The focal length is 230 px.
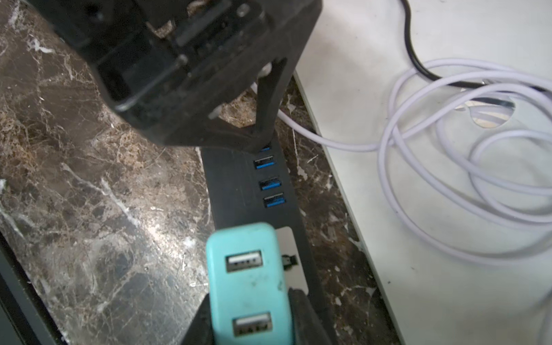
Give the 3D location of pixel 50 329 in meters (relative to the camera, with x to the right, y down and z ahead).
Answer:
(-0.157, 0.102, 0.145)

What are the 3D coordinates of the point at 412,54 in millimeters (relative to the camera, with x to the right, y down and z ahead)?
(89, -72, 161)

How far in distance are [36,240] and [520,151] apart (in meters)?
0.339

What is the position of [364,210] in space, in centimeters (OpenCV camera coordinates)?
(5.5, 2.2, 15.0)

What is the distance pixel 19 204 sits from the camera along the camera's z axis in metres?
0.162

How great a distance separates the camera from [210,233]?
6.24 inches

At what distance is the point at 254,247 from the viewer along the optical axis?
0.078m

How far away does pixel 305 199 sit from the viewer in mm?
164

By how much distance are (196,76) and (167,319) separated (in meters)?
0.155

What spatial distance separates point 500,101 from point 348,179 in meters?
0.110

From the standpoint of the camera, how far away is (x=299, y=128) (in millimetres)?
159

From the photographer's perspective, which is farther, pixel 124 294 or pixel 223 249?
pixel 124 294

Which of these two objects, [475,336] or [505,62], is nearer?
[475,336]

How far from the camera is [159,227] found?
0.159 m

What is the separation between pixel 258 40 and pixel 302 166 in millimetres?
111

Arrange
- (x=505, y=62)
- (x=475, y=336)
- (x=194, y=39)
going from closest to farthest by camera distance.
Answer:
(x=194, y=39) < (x=475, y=336) < (x=505, y=62)

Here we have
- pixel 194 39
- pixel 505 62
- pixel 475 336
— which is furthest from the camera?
pixel 505 62

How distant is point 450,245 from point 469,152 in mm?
57

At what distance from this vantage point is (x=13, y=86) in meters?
0.182

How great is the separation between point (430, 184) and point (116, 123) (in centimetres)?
23.0

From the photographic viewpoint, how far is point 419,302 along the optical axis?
14.0 cm

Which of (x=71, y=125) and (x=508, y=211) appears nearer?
(x=508, y=211)

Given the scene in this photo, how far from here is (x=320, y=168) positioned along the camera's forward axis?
0.169 meters
